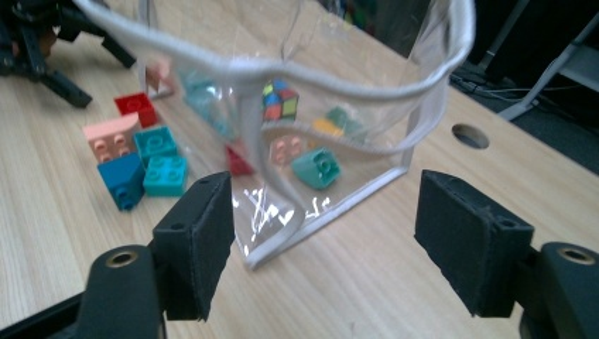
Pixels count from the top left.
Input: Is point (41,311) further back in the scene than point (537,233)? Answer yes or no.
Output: no
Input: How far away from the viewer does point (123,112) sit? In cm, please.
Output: 31.3 centimeters
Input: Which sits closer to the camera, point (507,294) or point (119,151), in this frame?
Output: point (507,294)
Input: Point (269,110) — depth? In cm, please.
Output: 29.2 centimeters
